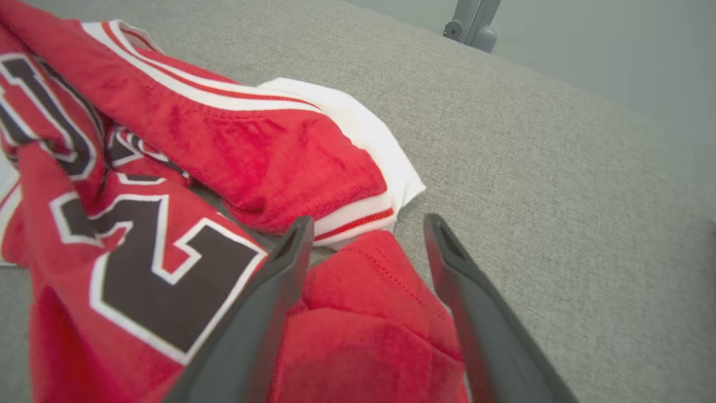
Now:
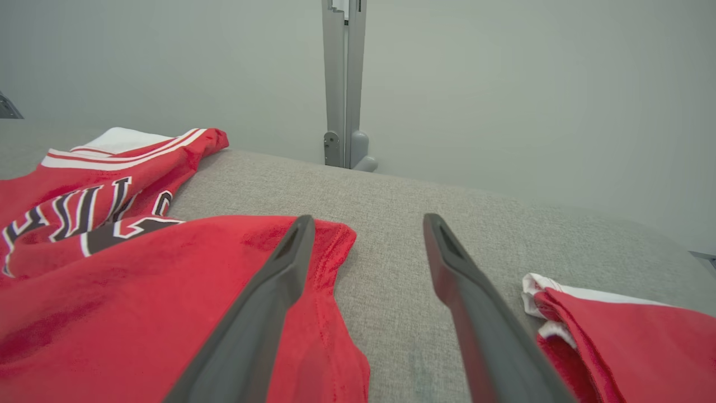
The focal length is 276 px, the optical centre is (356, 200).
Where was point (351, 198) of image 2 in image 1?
[535, 90]
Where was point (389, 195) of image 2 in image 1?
[574, 97]
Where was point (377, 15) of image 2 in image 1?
out of view
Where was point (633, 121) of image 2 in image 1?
out of view
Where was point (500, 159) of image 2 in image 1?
[656, 98]
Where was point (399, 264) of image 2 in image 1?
[597, 169]
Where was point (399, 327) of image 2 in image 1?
[602, 228]
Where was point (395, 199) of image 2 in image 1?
[582, 103]
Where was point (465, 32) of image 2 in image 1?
out of view
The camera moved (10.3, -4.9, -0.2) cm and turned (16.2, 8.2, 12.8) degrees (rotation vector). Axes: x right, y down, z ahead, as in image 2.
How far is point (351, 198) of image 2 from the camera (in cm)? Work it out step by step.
Match in image 1: (535, 90)
Lens distortion: small
Without the rotation = (535, 90) rotated by (-16.2, -8.2, -12.8) degrees = (456, 150)
Disparity in x = 456 - 351 = 105 px
Pixels from centre = 456 - 356 = 100 px
Depth = (focal length * move right - pixels from centre * move ahead) / disparity = (276 * 10.3 - 100 * (-0.2)) / 105 = (2842.8 - (-20)) / 105 = 2862.8 / 105 = 27.3 cm
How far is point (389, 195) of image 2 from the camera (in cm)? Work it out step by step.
Match in image 1: (574, 97)
Lens distortion: too large to triangulate
Depth by eye ~ 27.7 cm
